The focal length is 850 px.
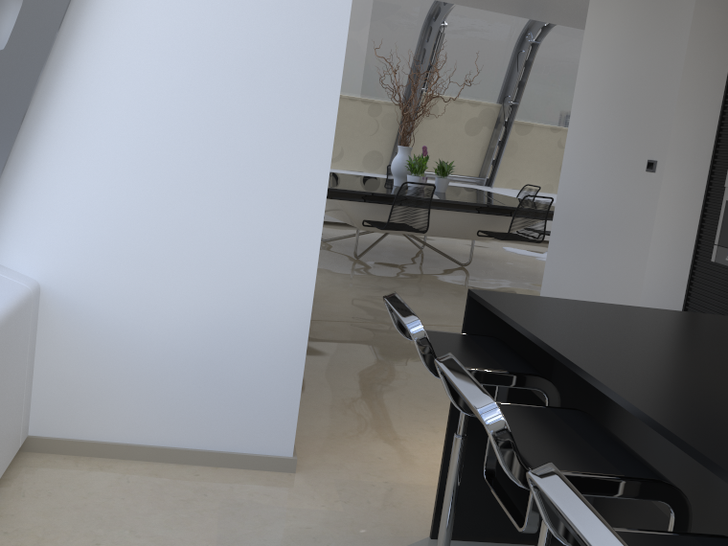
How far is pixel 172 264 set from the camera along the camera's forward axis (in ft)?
9.99

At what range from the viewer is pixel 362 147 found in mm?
11693

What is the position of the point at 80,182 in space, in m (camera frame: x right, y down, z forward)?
(-1.00, -0.32, 2.94)

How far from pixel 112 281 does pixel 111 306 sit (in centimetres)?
9

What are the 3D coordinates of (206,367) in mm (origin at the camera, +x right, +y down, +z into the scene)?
(-583, 348, 3132)

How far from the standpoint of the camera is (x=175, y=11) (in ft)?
9.47

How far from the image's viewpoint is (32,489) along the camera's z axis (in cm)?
280

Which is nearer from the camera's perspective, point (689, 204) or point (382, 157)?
point (689, 204)

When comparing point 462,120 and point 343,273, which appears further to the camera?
point 462,120

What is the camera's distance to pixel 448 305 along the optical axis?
22.9ft

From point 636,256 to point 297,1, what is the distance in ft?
9.76

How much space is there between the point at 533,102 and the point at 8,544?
10977mm

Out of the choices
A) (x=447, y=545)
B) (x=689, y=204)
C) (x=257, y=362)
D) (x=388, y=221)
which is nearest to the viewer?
(x=447, y=545)

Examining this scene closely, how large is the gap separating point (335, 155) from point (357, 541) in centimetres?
918

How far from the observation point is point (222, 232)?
10.0 feet

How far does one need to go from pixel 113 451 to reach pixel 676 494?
2137 millimetres

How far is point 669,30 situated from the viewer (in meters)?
4.99

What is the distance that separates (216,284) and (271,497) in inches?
30.8

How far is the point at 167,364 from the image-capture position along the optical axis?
10.2ft

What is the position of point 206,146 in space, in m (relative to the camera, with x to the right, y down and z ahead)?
(-0.56, -0.45, 2.98)

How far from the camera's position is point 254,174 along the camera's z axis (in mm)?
3028

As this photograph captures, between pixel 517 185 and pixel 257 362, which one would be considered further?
pixel 517 185

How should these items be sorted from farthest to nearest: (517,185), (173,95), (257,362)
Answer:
1. (517,185)
2. (257,362)
3. (173,95)
